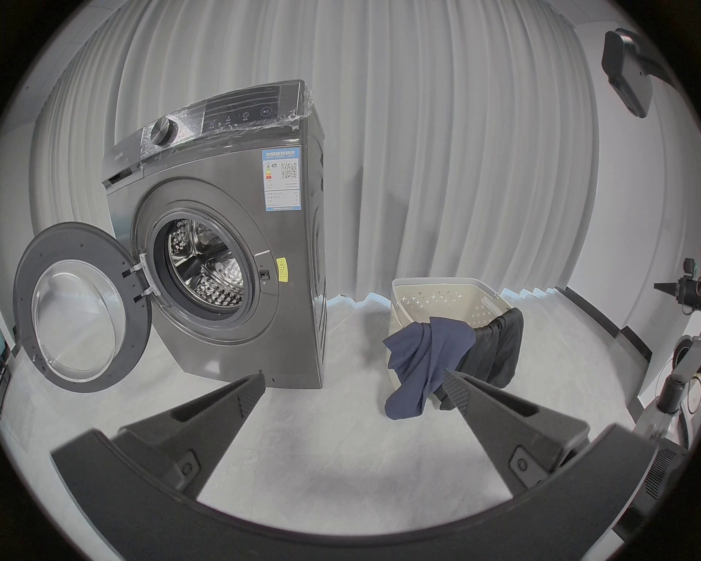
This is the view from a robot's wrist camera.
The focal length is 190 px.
> What's the range from the camera to the spot at (273,149), in centimetres? Just the number.
27.3
> Taking the spot at (298,453) as the closer one, how much farther is the spot at (197,237), in centimetres? Just the number.
21.4
> Can you estimate how far the steel drum at pixel (200,263) is from the spot at (197,237), in centimetres? Just the number.
11.1
